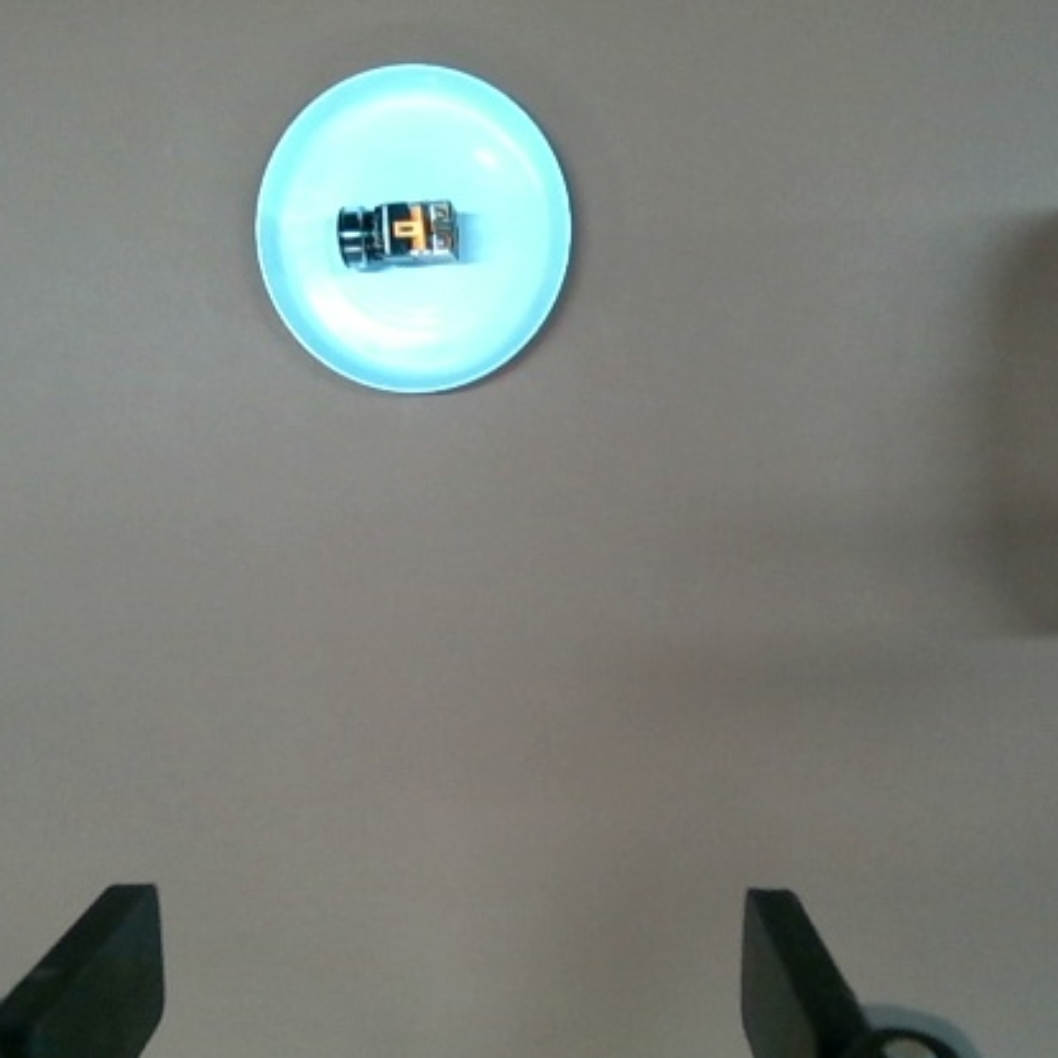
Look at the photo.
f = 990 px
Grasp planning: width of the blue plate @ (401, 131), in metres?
Around 0.184 m.
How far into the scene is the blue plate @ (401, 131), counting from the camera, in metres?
Around 0.577 m.
